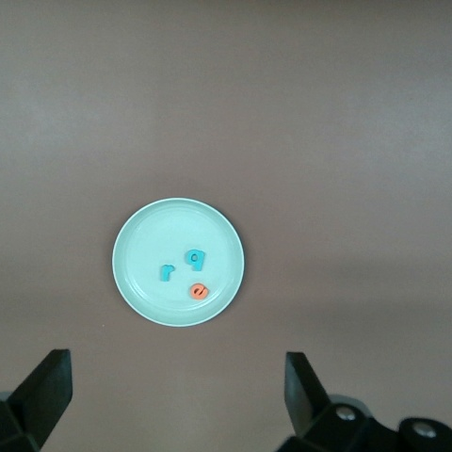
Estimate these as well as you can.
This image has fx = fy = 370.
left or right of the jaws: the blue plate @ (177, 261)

Going by the photo, left.

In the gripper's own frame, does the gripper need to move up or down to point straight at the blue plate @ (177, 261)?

It's down in the gripper's frame.

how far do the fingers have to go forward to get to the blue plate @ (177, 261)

Approx. 40.4cm.

